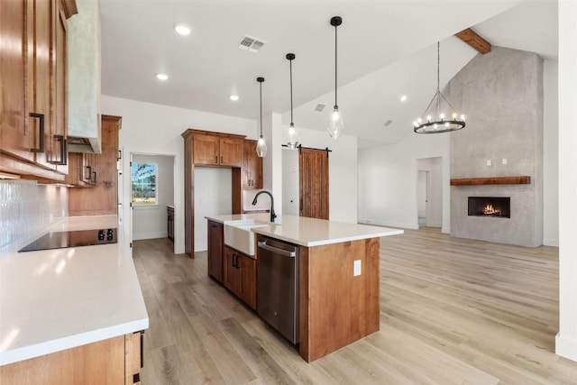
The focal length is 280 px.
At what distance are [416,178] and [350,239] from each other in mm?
7889

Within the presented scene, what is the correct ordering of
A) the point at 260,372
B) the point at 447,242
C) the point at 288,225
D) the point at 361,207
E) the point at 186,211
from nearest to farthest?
the point at 260,372 < the point at 288,225 < the point at 186,211 < the point at 447,242 < the point at 361,207

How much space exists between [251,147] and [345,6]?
377 centimetres

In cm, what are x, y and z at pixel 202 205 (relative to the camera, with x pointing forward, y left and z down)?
(605, 187, 27)

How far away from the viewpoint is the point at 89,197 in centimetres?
393

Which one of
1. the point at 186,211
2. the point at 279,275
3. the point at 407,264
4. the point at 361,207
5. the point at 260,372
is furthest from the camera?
the point at 361,207

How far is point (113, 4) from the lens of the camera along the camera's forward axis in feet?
8.00

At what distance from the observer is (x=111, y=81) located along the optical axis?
4238 millimetres

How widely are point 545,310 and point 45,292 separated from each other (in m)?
4.09

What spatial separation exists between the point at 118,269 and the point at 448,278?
4.14 meters

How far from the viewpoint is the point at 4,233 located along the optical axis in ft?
5.41

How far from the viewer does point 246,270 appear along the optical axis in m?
2.97

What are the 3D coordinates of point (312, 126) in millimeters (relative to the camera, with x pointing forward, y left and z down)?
(7531, -647, -1781)

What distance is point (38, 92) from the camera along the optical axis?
0.89 m

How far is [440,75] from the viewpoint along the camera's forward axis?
6961 mm

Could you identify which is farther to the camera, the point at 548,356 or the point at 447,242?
the point at 447,242

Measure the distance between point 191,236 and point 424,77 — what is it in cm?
657

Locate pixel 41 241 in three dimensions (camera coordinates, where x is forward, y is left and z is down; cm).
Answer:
(200, 177, 35)

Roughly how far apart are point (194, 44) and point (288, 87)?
170cm

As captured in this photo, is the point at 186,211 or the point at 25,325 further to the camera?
the point at 186,211

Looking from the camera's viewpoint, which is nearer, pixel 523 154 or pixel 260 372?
pixel 260 372

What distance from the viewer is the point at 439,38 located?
3.09 metres

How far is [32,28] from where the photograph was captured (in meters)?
0.85
